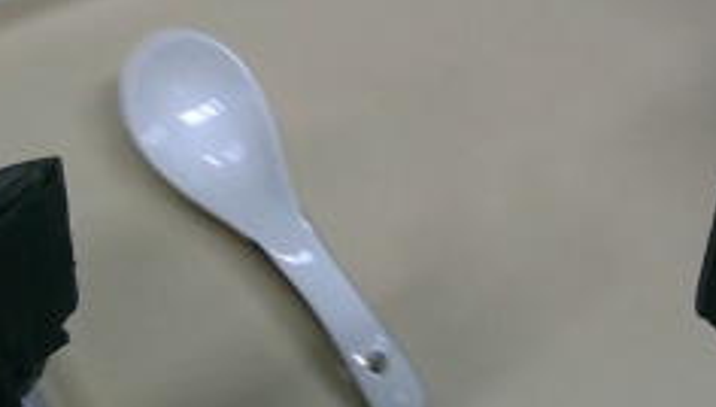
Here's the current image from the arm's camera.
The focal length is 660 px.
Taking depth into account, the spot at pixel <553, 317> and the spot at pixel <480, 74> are 9.8 cm apart.
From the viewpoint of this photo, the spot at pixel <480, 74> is 26.1 cm away.
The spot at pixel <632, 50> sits 29.0 cm from the camera.
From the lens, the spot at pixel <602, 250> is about 23.8 cm away.
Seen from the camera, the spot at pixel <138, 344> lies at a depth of 18.2 cm.
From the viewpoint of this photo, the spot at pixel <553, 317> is 22.0 cm away.
